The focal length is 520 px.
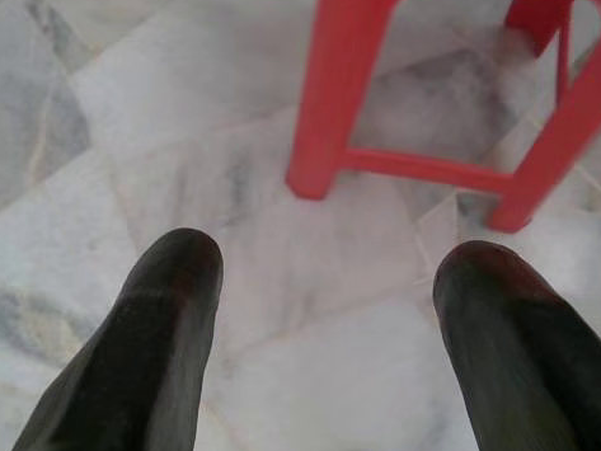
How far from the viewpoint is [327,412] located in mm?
640

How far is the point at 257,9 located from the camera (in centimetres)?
85.9

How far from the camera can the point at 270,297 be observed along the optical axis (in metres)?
0.689

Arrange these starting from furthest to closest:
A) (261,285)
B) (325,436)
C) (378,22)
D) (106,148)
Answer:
(106,148)
(261,285)
(325,436)
(378,22)

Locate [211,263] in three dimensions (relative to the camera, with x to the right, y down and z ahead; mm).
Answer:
(-17, 7, 98)

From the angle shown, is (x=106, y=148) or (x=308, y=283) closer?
(x=308, y=283)

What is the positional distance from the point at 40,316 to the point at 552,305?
0.724 meters

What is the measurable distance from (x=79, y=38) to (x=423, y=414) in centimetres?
77.3

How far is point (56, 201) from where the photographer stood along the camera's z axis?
736 mm

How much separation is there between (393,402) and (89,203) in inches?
19.65

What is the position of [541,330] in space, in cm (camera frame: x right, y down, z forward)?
(3.3, 1.5, 7.0)

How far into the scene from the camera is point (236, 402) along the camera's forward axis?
2.116 ft

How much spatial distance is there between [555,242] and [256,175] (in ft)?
1.424

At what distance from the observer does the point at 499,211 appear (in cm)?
67.5

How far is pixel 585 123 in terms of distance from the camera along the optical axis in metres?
0.493

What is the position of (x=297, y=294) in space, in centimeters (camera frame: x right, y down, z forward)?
(-0.4, 9.3, 69.1)

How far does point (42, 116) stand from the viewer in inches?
31.01

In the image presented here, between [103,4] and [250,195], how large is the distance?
0.430m

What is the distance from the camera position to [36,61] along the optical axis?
824mm

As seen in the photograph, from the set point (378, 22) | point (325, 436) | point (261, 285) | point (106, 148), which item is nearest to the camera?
point (378, 22)

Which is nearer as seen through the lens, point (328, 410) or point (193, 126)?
point (328, 410)

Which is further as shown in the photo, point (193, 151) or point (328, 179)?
point (193, 151)

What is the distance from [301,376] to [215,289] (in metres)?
0.584
